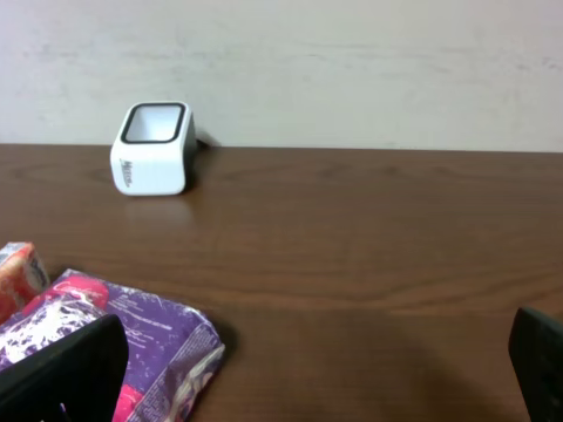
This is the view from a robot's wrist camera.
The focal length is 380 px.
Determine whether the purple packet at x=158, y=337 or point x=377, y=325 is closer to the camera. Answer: The purple packet at x=158, y=337
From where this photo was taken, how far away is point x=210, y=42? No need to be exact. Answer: 21 inches
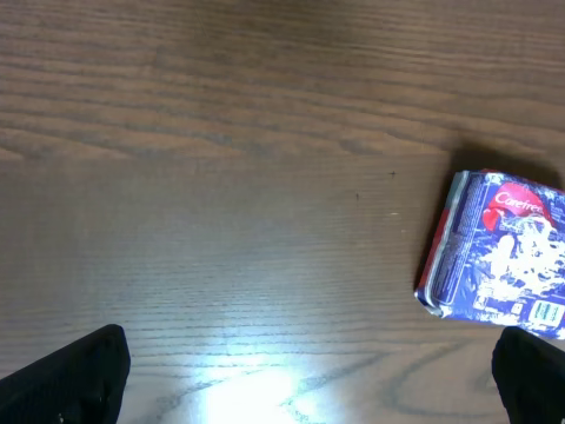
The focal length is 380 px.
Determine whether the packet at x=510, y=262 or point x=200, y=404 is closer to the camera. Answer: The packet at x=510, y=262
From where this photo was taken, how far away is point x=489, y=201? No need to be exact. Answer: 11 inches
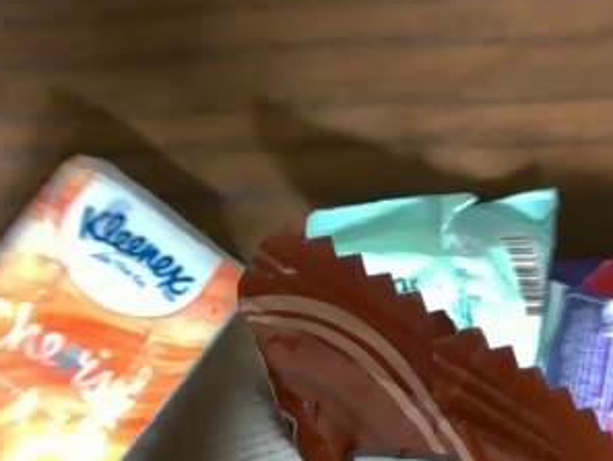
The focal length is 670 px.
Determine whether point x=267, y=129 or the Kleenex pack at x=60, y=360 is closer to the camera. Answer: The Kleenex pack at x=60, y=360
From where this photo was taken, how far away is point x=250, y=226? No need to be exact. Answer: 8 inches
